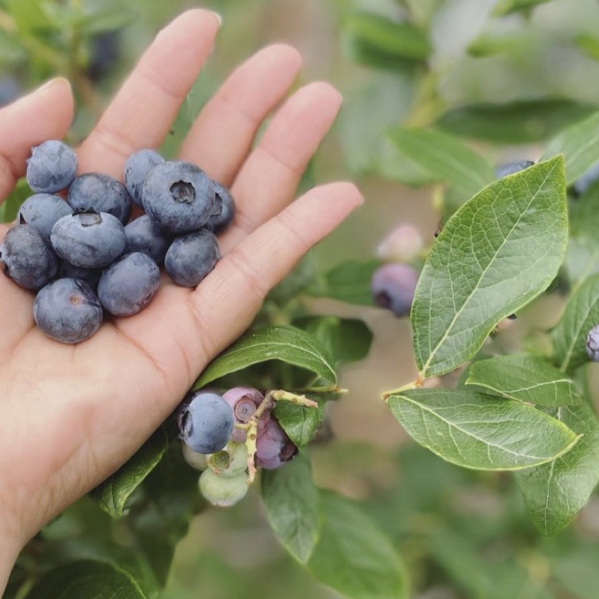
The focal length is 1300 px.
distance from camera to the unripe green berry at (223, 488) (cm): 30
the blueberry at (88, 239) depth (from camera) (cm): 31
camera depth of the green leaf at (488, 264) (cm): 29
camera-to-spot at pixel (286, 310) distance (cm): 36
